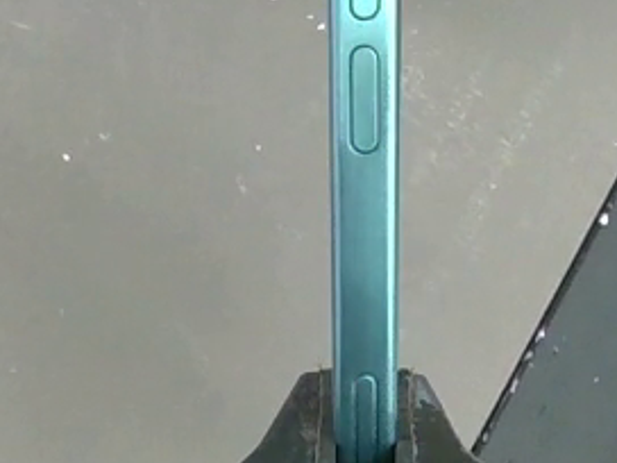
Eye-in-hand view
[INFO] pixel (30,212) distance from lens: 13.5 inches
[INFO] pixel (309,257) camera distance: 13.6 inches
[INFO] farther from camera (pixel (348,341) vs pixel (604,278)): pixel (604,278)
[INFO] pixel (227,389) distance to camera: 13.3 inches
[INFO] pixel (450,187) distance to camera: 13.9 inches
[INFO] range to pixel (463,323): 13.6 inches
[INFO] distance between pixel (30,212) and pixel (227,389): 3.9 inches
[INFO] dist pixel (348,341) to pixel (309,257): 9.5 inches
